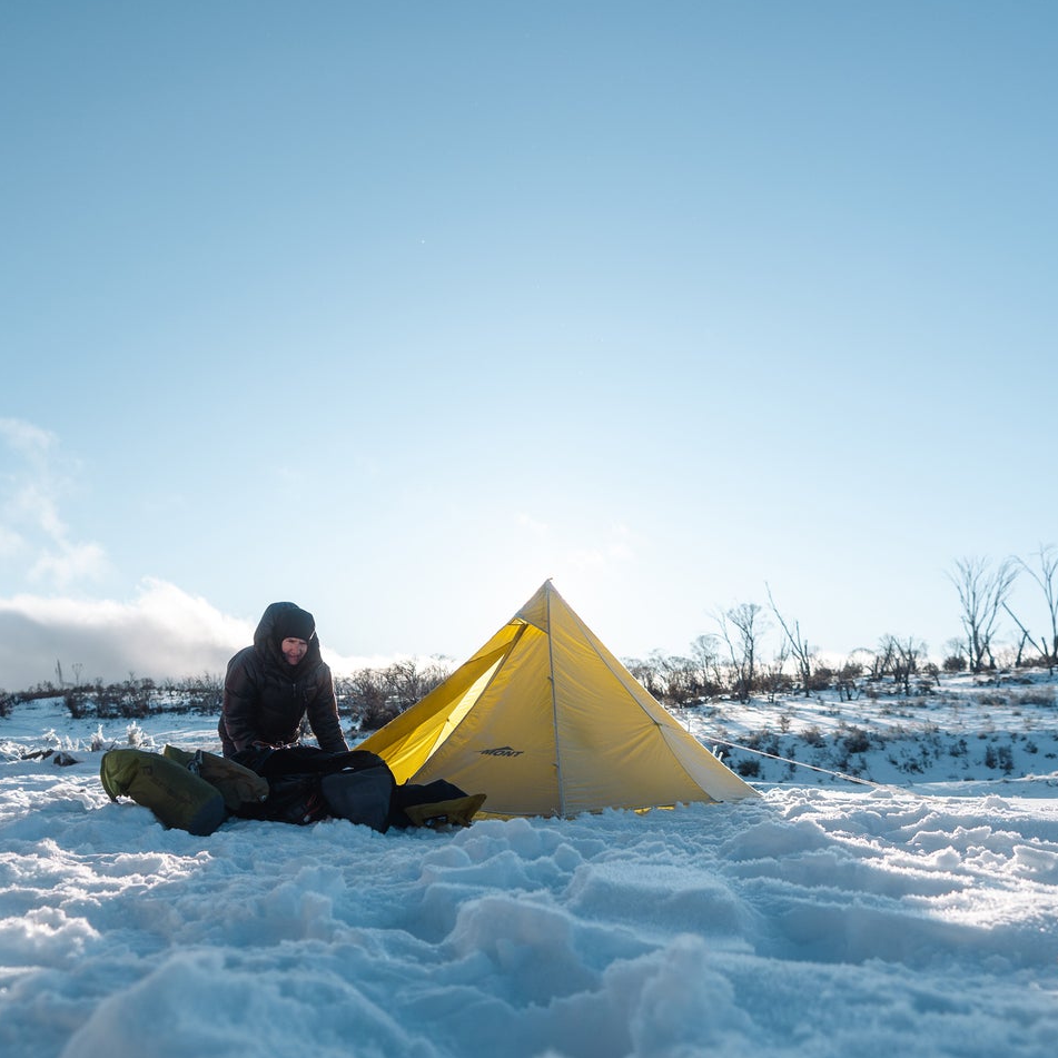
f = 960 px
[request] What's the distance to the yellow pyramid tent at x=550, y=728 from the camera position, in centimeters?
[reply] Close to 486.7cm.
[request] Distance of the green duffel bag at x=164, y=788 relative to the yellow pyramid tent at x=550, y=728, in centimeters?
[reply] Estimated: 189.2cm.
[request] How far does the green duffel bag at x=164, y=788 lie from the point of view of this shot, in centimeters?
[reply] The green duffel bag at x=164, y=788 sits about 422.7cm away.
